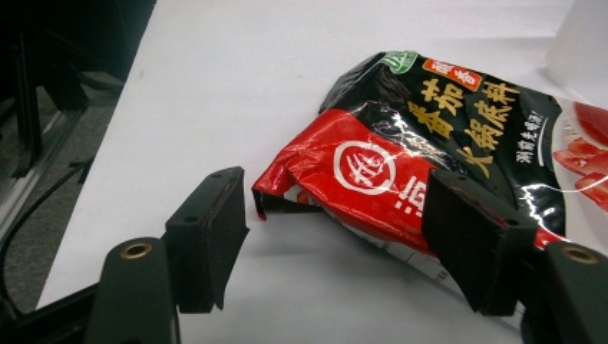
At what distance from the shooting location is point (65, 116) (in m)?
1.100

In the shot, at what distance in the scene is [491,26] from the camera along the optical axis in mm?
292

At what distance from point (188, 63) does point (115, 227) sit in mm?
139

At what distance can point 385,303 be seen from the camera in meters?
0.113

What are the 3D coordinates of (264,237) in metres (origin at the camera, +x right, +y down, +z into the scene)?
(-0.016, 0.028, 0.130)

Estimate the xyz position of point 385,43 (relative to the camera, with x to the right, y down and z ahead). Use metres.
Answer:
(0.069, -0.107, 0.258)

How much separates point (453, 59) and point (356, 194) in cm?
19.0

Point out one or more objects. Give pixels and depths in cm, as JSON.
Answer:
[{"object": "red-and-black hotpot packet", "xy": [432, 159], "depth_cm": 12.9}]

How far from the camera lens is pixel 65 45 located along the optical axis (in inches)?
41.16

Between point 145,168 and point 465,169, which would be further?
point 145,168

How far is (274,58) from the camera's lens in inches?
9.23

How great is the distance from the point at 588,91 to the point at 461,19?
13.8 cm

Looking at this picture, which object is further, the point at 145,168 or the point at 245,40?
the point at 245,40

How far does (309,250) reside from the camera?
0.127m

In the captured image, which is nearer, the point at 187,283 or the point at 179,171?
the point at 187,283

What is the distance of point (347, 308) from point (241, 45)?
21.2cm

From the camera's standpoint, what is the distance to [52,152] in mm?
985

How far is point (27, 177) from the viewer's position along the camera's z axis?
912 millimetres
